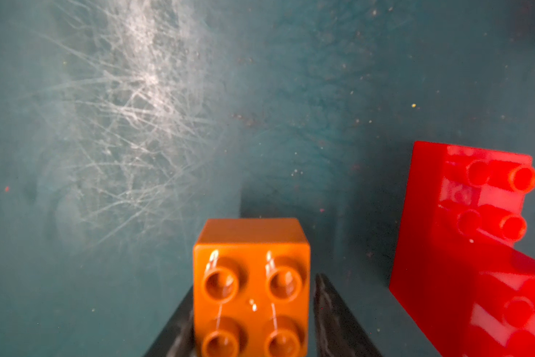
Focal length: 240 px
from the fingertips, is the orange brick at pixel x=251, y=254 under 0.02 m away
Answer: No.
